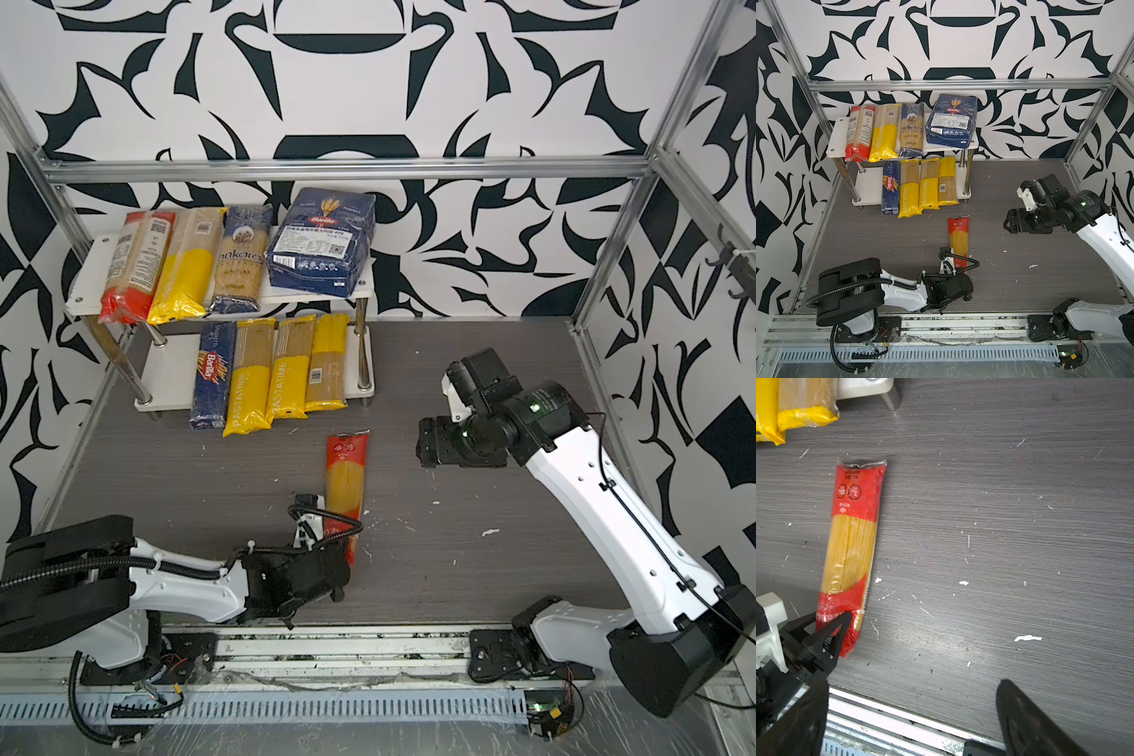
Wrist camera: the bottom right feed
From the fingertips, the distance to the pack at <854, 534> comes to 25.0 cm.
